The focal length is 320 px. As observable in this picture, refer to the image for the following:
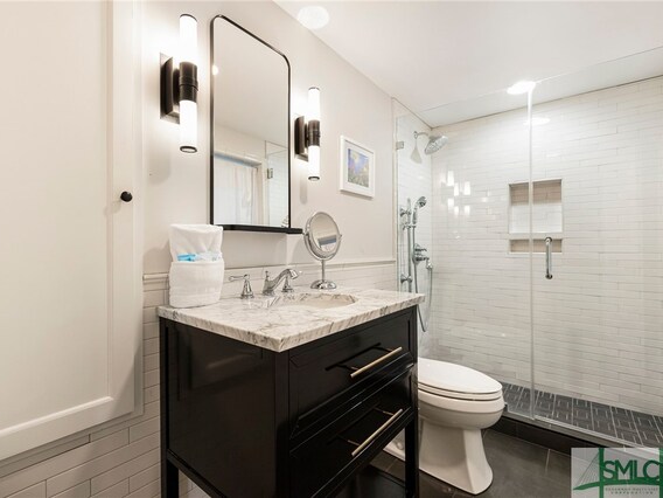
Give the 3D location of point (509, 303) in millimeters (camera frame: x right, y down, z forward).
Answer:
(1430, 437, 2635)

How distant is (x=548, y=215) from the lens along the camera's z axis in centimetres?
261

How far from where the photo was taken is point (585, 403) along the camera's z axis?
7.85ft

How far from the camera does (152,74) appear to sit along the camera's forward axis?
106 centimetres

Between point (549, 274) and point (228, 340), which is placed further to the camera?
point (549, 274)

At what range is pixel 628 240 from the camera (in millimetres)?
2355

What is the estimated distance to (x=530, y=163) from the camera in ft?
8.56

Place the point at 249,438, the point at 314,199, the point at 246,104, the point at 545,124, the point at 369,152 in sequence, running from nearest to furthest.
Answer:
the point at 249,438 < the point at 246,104 < the point at 314,199 < the point at 369,152 < the point at 545,124

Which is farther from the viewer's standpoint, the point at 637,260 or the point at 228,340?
the point at 637,260

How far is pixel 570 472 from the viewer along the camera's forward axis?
5.65 ft

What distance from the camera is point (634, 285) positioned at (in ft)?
7.65

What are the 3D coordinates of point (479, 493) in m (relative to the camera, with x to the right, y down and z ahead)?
(0.69, 1.15, 1.53)

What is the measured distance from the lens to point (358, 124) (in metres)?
2.14

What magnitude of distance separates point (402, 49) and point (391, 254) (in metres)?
1.34

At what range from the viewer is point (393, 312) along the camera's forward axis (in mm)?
1150

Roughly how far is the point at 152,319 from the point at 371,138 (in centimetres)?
183

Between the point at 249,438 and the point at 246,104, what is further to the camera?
the point at 246,104

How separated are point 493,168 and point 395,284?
133 centimetres

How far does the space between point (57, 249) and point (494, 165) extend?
295 centimetres

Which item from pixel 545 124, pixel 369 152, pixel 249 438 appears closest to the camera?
pixel 249 438

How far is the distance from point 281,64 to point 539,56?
5.41ft

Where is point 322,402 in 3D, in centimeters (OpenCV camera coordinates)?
(-2, 41, 84)

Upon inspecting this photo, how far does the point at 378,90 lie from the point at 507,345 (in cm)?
223
